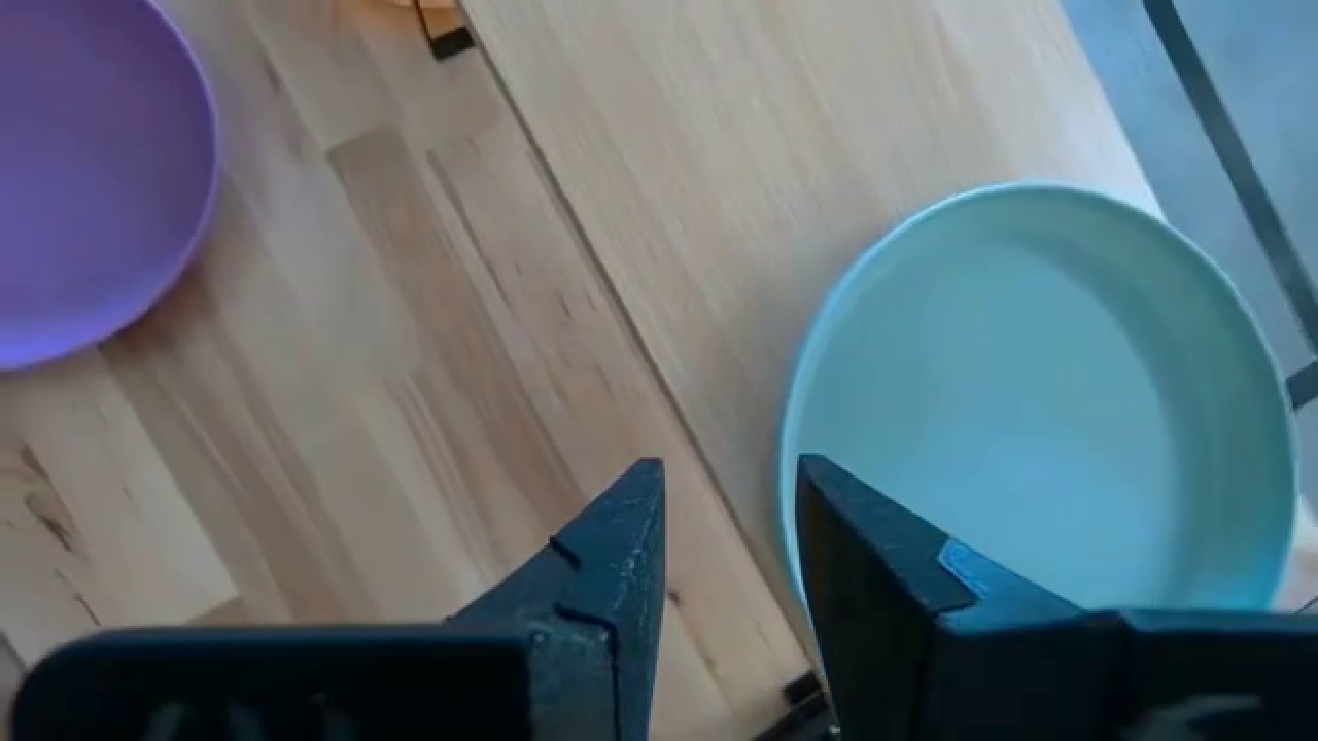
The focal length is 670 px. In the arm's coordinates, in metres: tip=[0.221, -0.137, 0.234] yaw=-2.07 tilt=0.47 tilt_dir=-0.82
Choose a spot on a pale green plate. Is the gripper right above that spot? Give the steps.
Pale green plate: pixel (1041, 402)
Spot straight below the gripper: (619, 445)
Error right in the image ≈ 0.136 m
Error up in the image ≈ 0.018 m
Image right, in the arm's axes = (cos(yaw), sin(yaw)) = (cos(-2.07), sin(-2.07)) = (-0.479, -0.878)
Image up, in the arm's axes = (-sin(yaw), cos(yaw)) = (0.878, -0.479)
Move = error right × image right + error up × image up = 0.136 × (-0.479, -0.878) + 0.018 × (0.878, -0.479) = (-0.049, -0.128) m
New position = tip + move = (0.221, -0.137) + (-0.049, -0.128) = (0.172, -0.265) m
Length of the move = √((-0.049)² + (-0.128)²) = 0.137 m
Lined up (within 0.02 m)? 0.137 ≥ 0.02, so no
